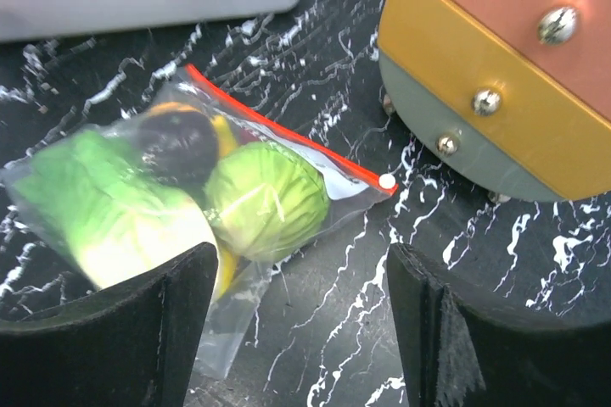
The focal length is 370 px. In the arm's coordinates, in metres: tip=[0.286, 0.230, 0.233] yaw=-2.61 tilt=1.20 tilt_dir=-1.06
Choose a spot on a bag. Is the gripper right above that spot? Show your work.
Bag: pixel (169, 207)
Going straight down, the gripper lands at: (295, 297)
Offset right in the image ≈ -0.092 m
Offset up in the image ≈ 0.053 m
Image right, in the arm's axes = (cos(yaw), sin(yaw)) = (cos(-2.61), sin(-2.61)) = (-0.862, -0.507)
Image up, in the arm's axes = (-sin(yaw), cos(yaw)) = (0.507, -0.862)
Move = offset right × image right + offset up × image up = -0.092 × (-0.862, -0.507) + 0.053 × (0.507, -0.862) = (0.106, 0.001) m
Goal = tip + move = (0.286, 0.230) + (0.106, 0.001) = (0.392, 0.231) m
Length of the move = √(0.106² + 0.001²) = 0.106 m
Lined up (within 0.02 m)? 0.106 ≥ 0.02, so no
